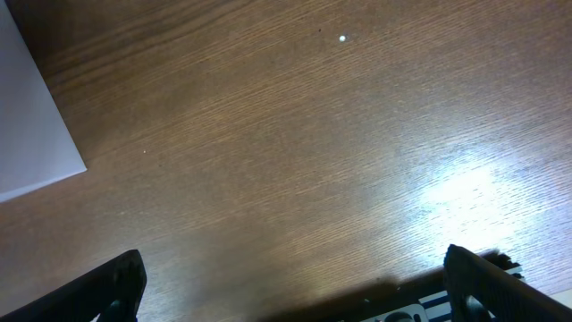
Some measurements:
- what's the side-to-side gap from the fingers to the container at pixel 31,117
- 8.7 inches left
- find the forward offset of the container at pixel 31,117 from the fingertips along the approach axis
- 6.6 inches
